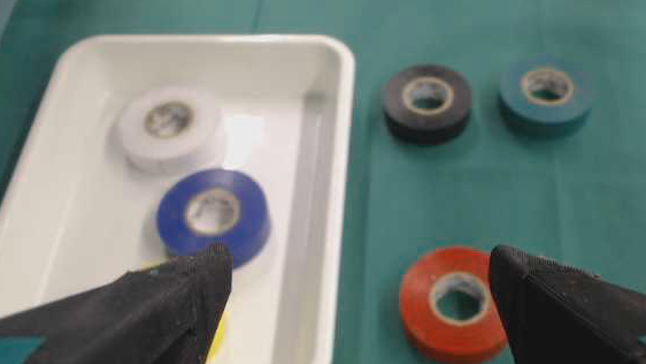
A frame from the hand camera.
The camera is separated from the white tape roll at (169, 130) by 54.3 cm.
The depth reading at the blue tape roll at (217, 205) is 51.2 cm.
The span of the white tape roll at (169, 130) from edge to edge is 7.9 cm.
